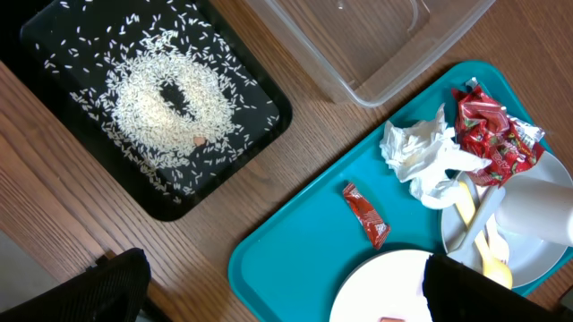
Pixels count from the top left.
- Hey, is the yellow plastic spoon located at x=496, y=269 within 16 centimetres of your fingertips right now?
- No.
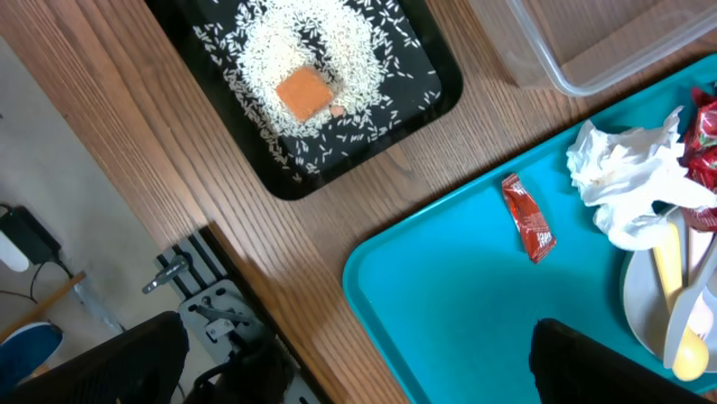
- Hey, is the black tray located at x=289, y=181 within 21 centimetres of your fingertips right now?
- No.
